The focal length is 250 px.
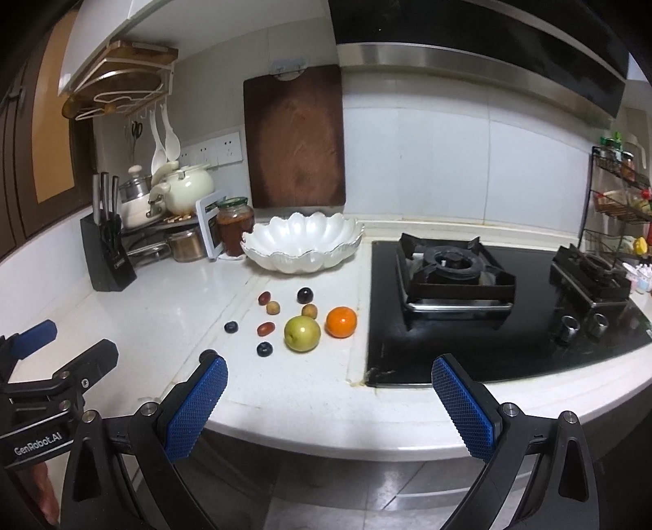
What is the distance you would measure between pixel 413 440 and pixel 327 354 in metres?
0.162

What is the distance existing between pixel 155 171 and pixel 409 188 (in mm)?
743

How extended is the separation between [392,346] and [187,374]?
28.9cm

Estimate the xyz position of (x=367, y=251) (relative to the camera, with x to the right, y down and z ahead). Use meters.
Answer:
(0.092, -0.071, 0.612)

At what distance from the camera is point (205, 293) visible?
0.488 metres

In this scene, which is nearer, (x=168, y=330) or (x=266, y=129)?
(x=168, y=330)

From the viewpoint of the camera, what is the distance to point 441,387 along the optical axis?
0.096 meters

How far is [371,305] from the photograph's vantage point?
0.414 meters

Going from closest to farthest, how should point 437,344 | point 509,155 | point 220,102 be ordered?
1. point 437,344
2. point 509,155
3. point 220,102

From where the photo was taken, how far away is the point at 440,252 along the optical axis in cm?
47.2

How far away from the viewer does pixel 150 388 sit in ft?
0.873

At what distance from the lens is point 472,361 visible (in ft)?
0.925

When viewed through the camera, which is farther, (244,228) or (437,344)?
(244,228)

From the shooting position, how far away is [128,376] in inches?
10.99

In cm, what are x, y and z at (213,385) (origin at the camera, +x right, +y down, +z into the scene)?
(-4.9, 4.4, 9.0)

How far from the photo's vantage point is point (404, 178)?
0.613m

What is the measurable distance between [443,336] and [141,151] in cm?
96.4
